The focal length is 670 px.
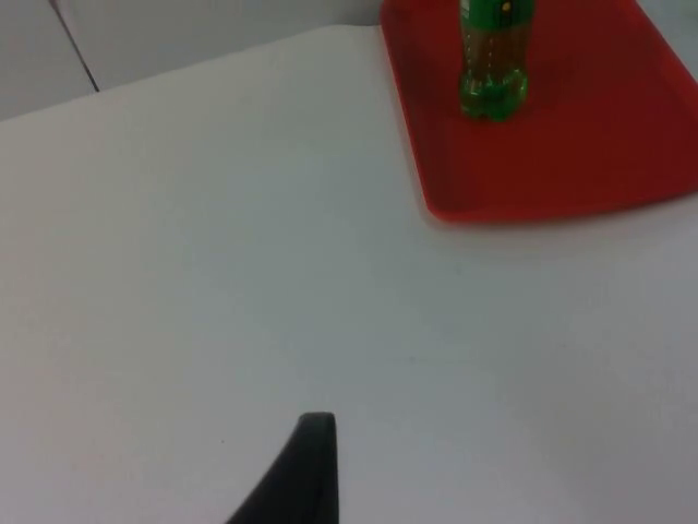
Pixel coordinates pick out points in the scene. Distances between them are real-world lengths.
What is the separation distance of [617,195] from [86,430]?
0.435 m

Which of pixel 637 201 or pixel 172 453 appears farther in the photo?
pixel 637 201

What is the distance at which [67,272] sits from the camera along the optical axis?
22.22 inches

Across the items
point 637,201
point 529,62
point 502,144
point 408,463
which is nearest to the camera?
point 408,463

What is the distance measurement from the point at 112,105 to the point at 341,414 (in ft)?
1.482

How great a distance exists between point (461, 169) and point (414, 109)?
9.1 cm

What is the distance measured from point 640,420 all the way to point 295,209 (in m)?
0.316

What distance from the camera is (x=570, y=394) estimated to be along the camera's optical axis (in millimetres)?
439

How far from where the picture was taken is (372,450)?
431 mm

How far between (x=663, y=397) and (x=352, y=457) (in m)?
0.201

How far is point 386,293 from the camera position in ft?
1.669

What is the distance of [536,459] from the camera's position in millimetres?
415

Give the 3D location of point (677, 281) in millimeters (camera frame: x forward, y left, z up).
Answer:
(484, -233, -5)

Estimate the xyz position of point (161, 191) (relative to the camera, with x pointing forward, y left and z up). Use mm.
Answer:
(616, 175, 76)

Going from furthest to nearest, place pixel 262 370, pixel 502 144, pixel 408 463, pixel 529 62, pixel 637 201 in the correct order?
1. pixel 529 62
2. pixel 502 144
3. pixel 637 201
4. pixel 262 370
5. pixel 408 463

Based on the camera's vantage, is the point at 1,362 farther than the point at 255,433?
Yes

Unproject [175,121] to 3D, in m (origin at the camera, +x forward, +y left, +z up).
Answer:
(0.680, 0.180, 0.154)

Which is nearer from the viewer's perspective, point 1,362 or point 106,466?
point 106,466

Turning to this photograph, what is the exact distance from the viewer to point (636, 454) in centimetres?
40.9

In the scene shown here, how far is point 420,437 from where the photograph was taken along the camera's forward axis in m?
0.433

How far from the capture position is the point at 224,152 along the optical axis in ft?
2.100

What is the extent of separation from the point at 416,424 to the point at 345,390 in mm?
55

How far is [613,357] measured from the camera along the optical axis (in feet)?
1.481
